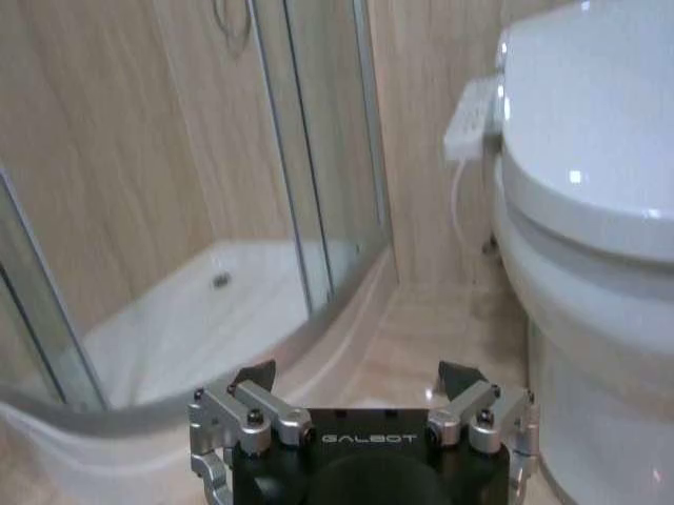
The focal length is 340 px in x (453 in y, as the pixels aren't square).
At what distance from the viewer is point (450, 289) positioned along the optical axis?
1.213 metres

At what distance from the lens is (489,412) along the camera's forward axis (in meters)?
0.145

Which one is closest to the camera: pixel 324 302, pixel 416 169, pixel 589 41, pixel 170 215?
pixel 589 41

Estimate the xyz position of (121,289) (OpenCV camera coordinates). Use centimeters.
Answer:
(-82.1, 9.1, 127.8)

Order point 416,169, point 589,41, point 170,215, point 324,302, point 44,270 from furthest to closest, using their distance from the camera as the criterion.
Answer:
point 170,215 → point 416,169 → point 324,302 → point 44,270 → point 589,41

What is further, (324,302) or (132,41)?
(132,41)

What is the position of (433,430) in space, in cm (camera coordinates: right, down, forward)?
(3.8, 5.3, 14.0)

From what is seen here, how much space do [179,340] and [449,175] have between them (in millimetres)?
971

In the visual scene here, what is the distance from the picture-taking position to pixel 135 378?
1.014 meters

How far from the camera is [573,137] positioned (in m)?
0.431

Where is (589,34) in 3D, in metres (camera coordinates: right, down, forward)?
(0.417, -0.282, 0.576)

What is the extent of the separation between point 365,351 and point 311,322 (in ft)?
0.838

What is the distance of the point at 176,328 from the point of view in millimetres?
1200

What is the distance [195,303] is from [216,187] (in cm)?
41.6

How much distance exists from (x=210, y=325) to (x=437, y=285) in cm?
80.6

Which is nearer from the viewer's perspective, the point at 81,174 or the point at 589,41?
the point at 589,41

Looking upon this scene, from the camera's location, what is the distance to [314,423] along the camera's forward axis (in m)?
0.146

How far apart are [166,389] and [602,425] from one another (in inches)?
39.12

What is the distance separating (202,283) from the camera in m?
1.418

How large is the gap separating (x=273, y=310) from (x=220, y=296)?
0.958 ft

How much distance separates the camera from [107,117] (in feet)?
4.033

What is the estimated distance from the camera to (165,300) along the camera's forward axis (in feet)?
4.382
